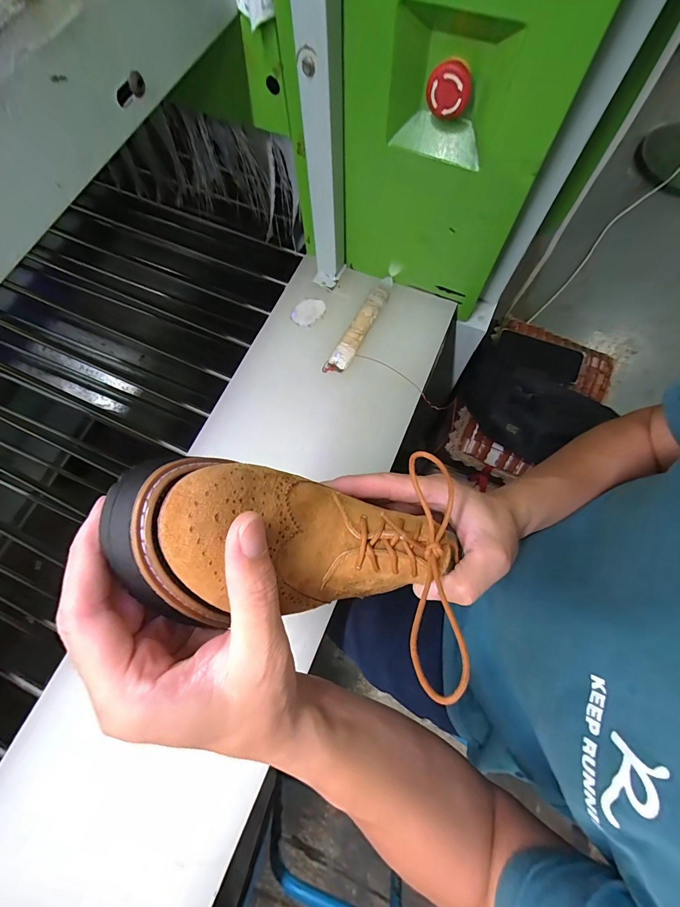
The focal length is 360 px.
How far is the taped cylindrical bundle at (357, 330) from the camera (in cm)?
49.5
